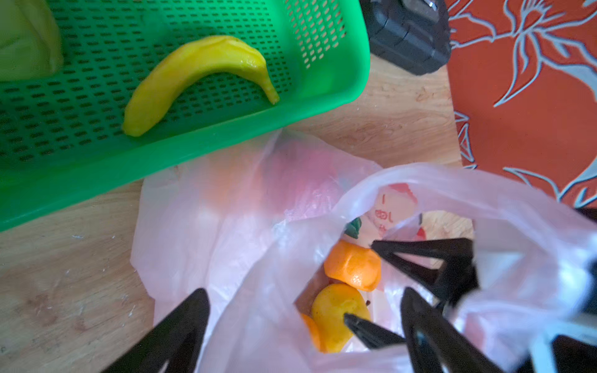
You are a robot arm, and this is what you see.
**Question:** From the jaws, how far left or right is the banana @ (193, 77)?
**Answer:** left by 10.2 centimetres

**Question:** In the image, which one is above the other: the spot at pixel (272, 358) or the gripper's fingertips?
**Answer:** the gripper's fingertips

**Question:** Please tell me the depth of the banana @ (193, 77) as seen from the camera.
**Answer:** 19.9 centimetres

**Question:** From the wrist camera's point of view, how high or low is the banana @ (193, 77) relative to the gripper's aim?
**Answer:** up by 8.0 centimetres

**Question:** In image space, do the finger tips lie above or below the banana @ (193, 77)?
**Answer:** below

